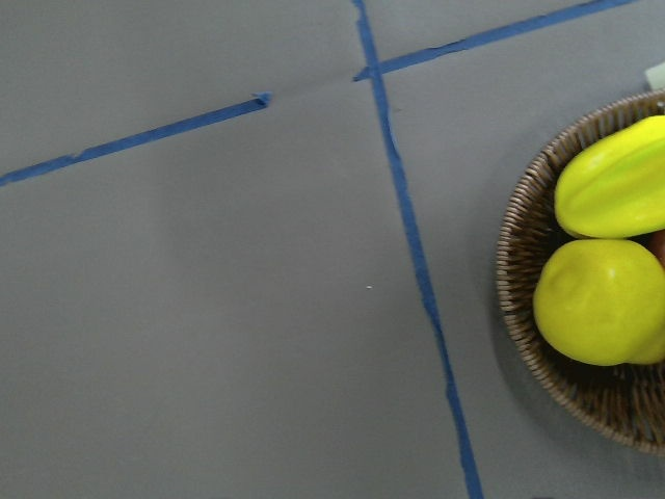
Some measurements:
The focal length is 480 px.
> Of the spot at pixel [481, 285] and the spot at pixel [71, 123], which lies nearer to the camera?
spot at pixel [481, 285]
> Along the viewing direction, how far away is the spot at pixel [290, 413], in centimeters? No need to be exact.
37
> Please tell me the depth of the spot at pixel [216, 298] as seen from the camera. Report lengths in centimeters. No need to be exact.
39
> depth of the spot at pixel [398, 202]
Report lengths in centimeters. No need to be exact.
37
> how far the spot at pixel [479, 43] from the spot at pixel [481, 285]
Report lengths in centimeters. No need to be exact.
19
